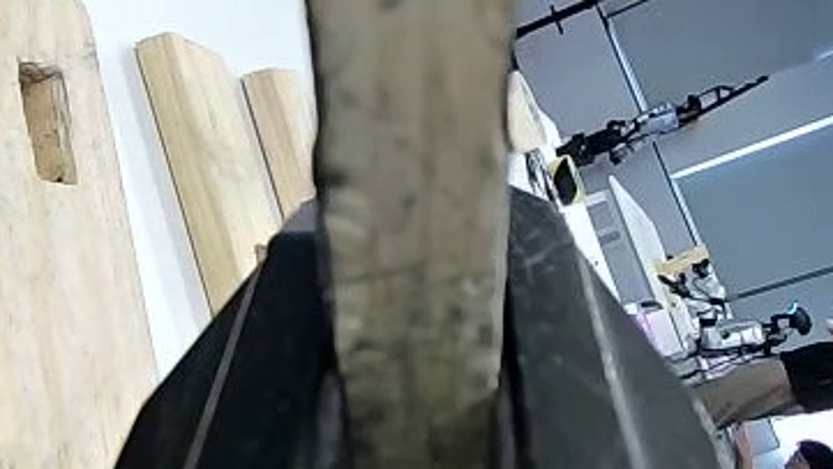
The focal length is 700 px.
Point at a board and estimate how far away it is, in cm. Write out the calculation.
Location: (215, 162)
Opposite edges: (174, 177), (260, 152)
Apparent span = sqrt((260 - 174)^2 + (177 - 152)^2) = 90 px
Actual span ≈ 4.0 cm
Distance = focal length * actual span / apparent span = 700 * 4.0 / 90 = 31.1 cm
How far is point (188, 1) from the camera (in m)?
0.347
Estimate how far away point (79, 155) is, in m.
0.211
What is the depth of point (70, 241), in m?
0.196
